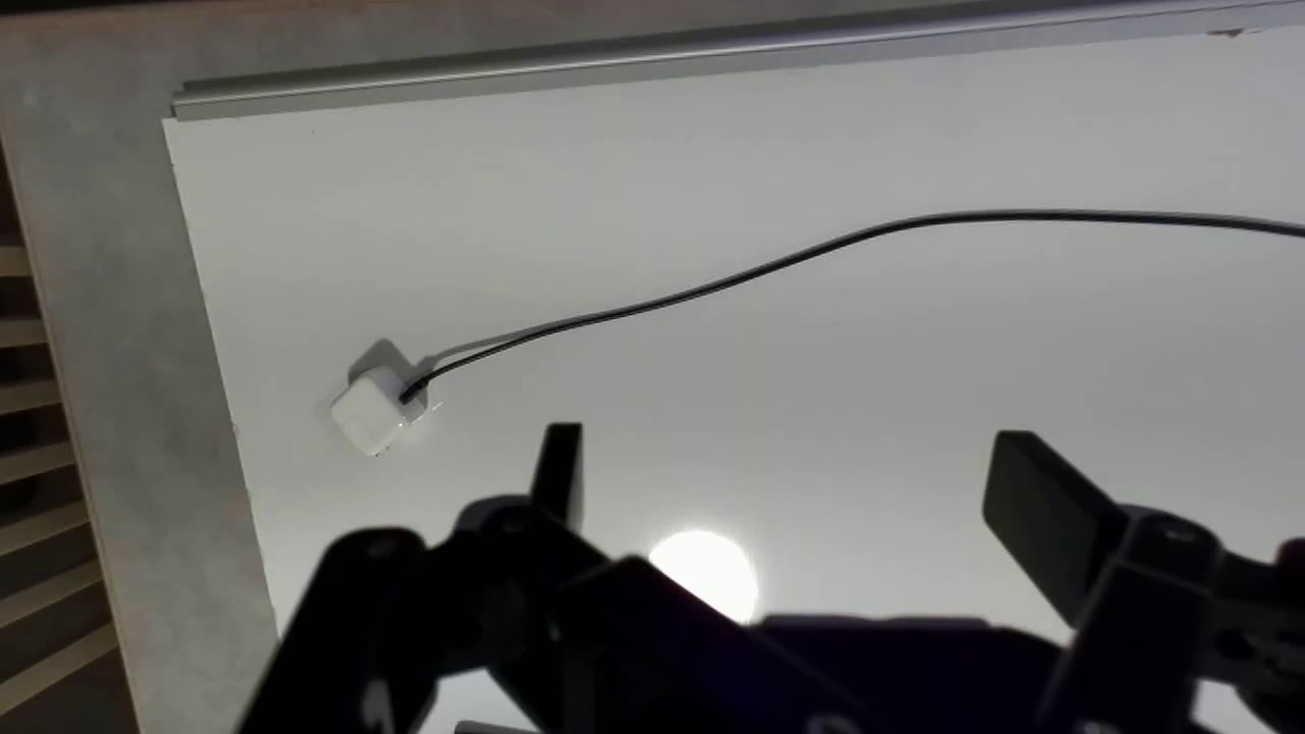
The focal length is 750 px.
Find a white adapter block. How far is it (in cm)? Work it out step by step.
Location: (369, 414)
Edges: (347, 438), (402, 383)
Size in pixels = √((402 - 347)² + (438 - 383)²) = 78 px
Actual size ≈ 5.2 cm
Distance = focal length · actual size / size in pixels = 750 · 5.2 / 78 = 50.0 cm
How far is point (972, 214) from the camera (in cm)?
40.5
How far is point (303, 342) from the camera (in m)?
0.517
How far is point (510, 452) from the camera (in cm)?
50.6
